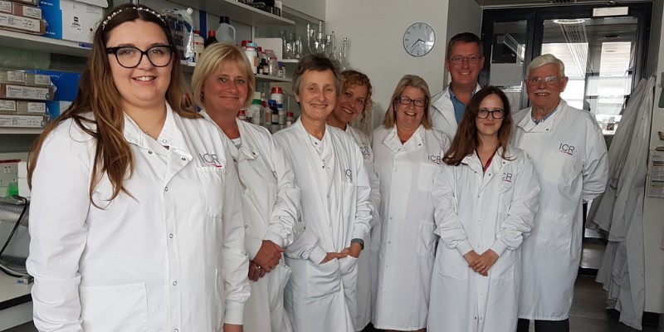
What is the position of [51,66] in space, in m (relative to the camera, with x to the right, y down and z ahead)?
(-1.24, -0.44, 2.15)

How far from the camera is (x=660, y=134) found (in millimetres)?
3250

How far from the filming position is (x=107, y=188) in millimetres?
1024

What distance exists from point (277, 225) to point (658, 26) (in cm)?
342

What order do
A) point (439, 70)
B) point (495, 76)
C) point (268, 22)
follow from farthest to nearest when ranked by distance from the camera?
point (495, 76) > point (439, 70) > point (268, 22)

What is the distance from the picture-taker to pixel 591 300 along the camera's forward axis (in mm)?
3965

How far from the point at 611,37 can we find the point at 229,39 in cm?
379

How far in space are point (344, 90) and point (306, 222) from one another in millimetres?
882

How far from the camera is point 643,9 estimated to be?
14.4 feet

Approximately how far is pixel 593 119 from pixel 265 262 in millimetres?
1821

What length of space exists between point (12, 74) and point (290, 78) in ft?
6.81

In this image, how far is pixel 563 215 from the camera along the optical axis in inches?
93.4

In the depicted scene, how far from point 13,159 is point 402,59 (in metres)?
2.85

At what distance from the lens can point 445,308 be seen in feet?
7.63

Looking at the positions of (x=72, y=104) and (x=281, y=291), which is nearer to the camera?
(x=72, y=104)

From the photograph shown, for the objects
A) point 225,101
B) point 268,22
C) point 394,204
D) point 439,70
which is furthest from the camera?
point 439,70

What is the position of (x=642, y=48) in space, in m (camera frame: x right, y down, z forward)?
(2.84, -1.07, 4.46)

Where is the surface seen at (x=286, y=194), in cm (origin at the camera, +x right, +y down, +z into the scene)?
(-17, 11, 180)

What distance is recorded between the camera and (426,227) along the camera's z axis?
247cm

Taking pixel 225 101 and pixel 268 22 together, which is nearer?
pixel 225 101

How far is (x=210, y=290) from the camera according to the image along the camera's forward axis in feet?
3.84

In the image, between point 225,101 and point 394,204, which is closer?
point 225,101

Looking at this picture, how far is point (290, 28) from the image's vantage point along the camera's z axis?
3691 mm
